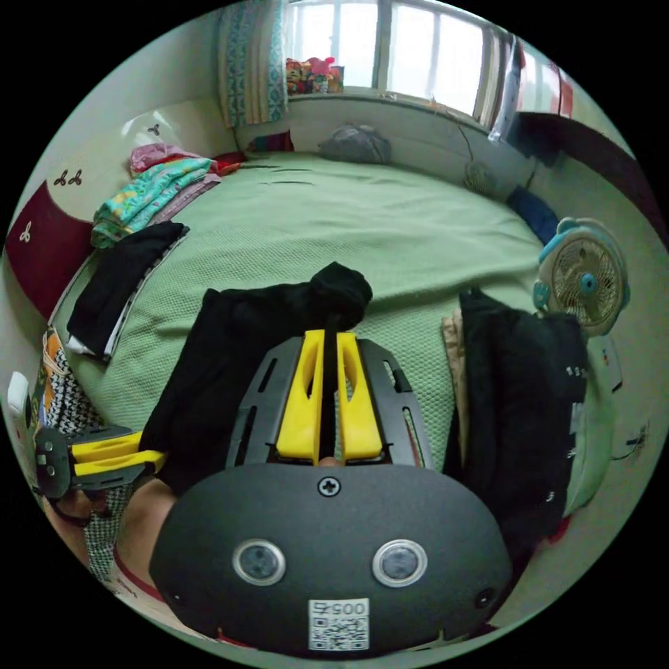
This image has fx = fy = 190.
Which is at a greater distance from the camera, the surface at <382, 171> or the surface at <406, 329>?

I'd go with the surface at <382, 171>.

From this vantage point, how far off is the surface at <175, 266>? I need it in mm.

Depth: 339 millimeters.

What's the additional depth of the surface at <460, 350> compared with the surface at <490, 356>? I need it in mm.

48 millimeters farther.

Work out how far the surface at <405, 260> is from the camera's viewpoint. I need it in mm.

367 millimeters from the camera.

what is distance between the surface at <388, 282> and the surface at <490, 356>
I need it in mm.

About 209 millimeters, straight-line.

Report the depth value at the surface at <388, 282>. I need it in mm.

Estimated at 332 millimeters.

